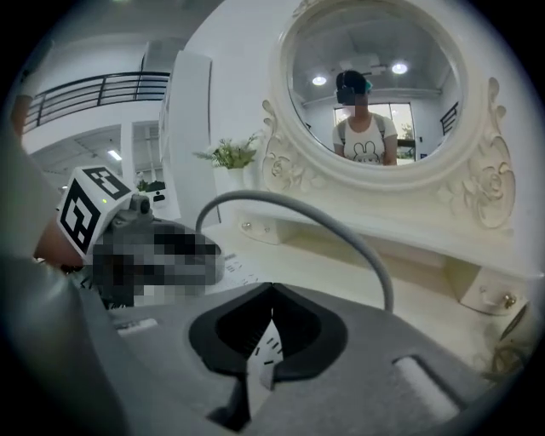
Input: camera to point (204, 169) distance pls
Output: about 72.3 centimeters
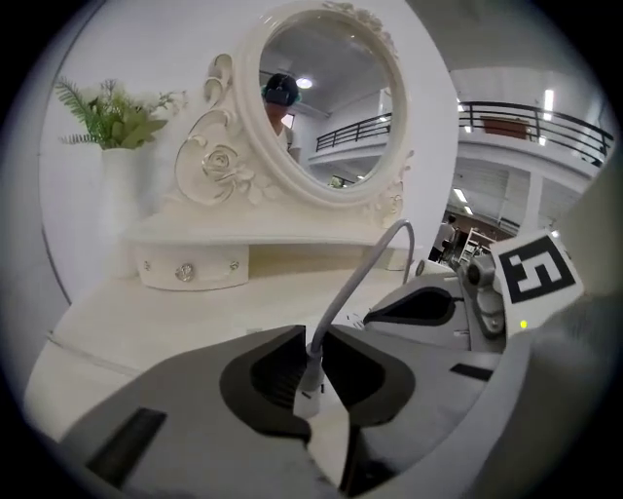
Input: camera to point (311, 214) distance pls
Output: about 35.2 centimeters
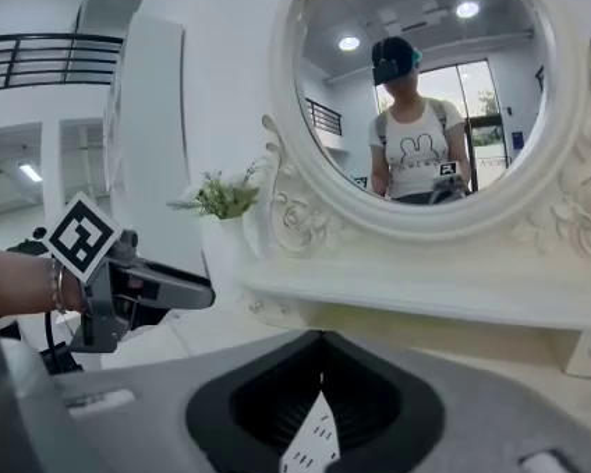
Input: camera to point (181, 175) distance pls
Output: about 80.8 centimeters
